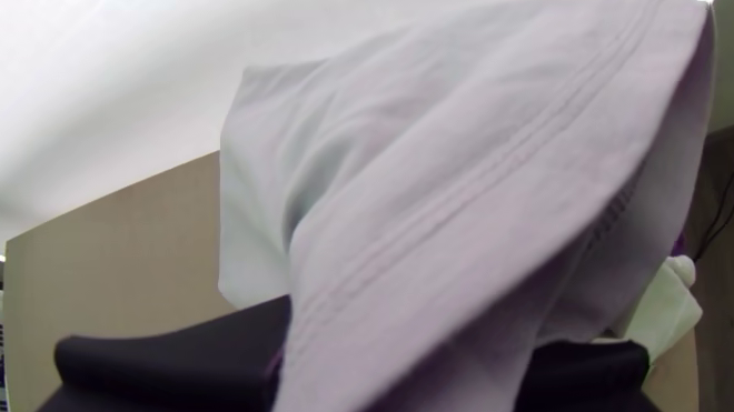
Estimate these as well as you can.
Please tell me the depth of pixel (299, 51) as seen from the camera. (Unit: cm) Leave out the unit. 38.3
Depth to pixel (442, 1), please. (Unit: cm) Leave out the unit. 34.4
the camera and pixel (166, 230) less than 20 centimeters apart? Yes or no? no
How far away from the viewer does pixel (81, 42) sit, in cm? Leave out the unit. 28.6
